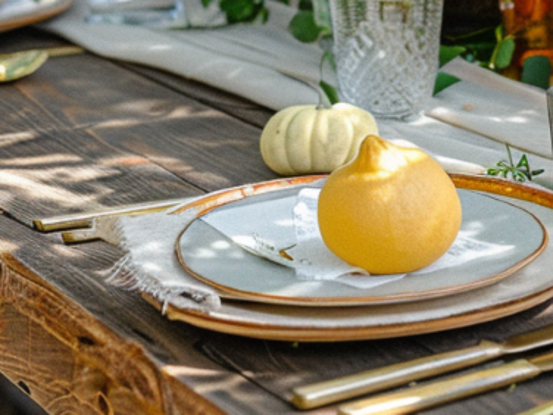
Along the viewing direction, how far away is the white dinner plate seen at (330, 293)? Roughly is fine.
1.3 metres.
Quick one: how much further out is point (418, 25) than point (481, 312)? Roughly is fine.
0.4 metres.
If I'm looking through this camera, how far away is the gold knife seen at (474, 353)? Roughly is fine.
1.3 metres.
What is the distance between the camera and the gold-rimmed plate seen at (428, 314)? Roughly is fine.
1.3 metres.
What's the distance from my viewpoint to point (83, 305)? Roughly is fine.
1.4 metres.
